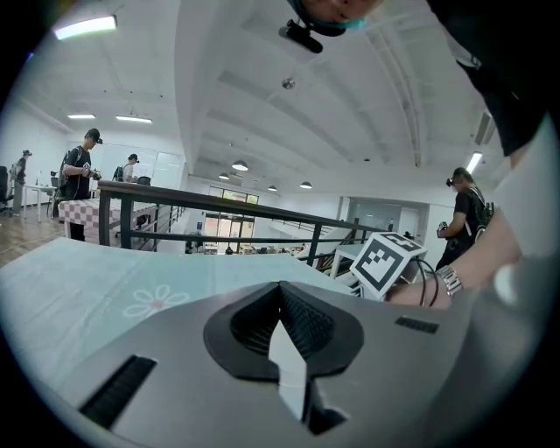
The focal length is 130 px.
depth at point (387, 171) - 413.1 centimeters
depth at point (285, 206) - 684.1 centimeters
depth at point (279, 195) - 687.5 centimeters
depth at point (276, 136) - 393.1 centimeters
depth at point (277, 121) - 321.0 centimeters
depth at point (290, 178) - 669.2 centimeters
